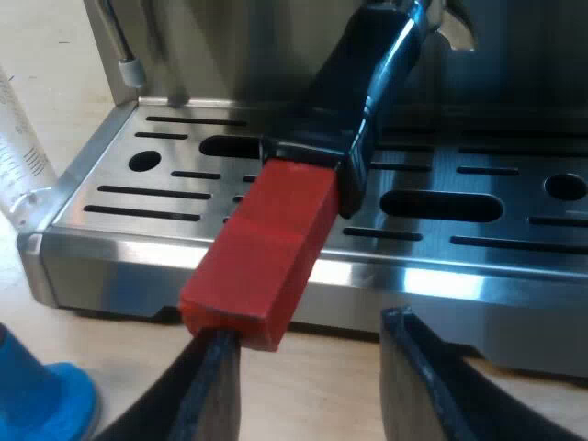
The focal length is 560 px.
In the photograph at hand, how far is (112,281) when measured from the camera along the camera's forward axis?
0.934 feet

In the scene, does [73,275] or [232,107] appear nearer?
[73,275]

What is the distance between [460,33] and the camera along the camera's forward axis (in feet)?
0.808

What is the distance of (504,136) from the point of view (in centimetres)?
29.4

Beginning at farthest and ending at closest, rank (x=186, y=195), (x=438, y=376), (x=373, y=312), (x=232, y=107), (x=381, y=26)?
1. (x=232, y=107)
2. (x=186, y=195)
3. (x=373, y=312)
4. (x=381, y=26)
5. (x=438, y=376)

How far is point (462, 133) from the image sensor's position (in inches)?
11.82

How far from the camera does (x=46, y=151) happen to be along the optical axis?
1.445ft

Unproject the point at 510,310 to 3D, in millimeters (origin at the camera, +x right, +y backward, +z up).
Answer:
(86, -234, -33)

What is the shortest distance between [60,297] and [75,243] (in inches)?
1.44

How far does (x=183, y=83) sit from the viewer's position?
348mm

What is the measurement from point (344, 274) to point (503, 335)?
73 mm

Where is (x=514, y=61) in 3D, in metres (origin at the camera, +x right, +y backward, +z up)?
(0.108, -0.288, 0.087)

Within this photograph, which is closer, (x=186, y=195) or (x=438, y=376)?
(x=438, y=376)

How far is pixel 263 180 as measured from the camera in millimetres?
145

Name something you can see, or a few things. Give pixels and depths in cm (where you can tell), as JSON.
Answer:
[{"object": "measuring glass", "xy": [18, 156]}, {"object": "steam wand", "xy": [124, 50], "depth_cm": 32.1}, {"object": "slotted steel drip tray", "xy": [138, 207], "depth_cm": 29.4}, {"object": "blue tamper", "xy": [37, 400], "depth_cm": 25.2}]

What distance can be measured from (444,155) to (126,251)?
0.551 ft

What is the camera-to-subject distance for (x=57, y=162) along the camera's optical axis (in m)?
0.428

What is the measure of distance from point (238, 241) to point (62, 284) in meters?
0.199
